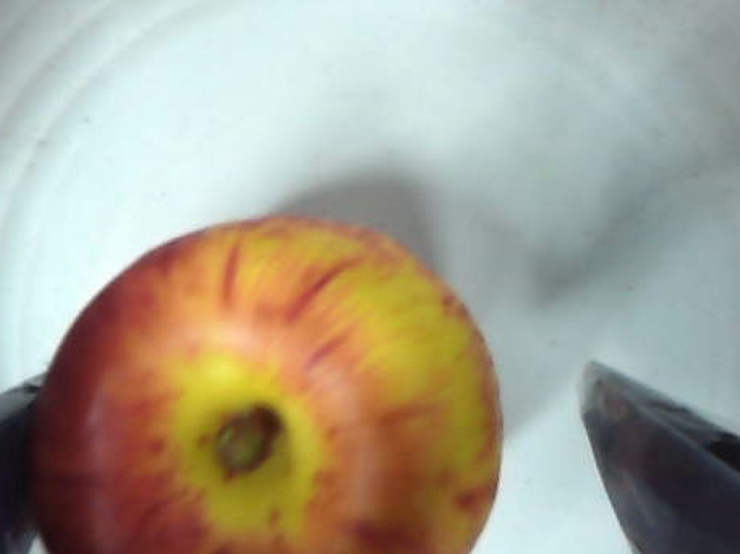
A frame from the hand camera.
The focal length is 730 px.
In this image, is the apple seen at 264,425 less than 2 cm from the tips of the fingers? -> no
